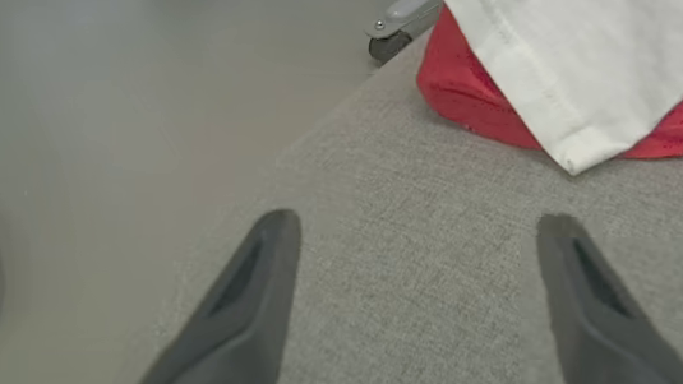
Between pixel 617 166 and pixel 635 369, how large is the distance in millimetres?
162

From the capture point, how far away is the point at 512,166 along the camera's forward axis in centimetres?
22.3

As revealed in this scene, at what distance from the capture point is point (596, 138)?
0.218m

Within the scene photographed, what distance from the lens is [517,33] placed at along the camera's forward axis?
22.6 centimetres

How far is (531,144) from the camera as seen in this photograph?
0.229 m

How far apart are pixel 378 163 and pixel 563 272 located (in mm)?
156

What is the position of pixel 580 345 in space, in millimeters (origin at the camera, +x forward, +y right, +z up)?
(77, 30, -20)

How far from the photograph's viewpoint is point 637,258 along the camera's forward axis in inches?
7.30

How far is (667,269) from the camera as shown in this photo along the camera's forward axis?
18.1 centimetres

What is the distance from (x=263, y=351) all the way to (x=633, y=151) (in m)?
0.178

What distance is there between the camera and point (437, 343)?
0.181m

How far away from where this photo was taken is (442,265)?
0.653 ft

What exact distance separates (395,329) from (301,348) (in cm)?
2.8

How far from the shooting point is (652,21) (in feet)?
0.673

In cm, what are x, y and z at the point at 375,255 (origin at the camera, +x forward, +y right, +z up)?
(20.7, 1.2, -2.1)

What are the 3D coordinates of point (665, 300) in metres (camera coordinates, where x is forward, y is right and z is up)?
(0.173, 0.095, -0.032)
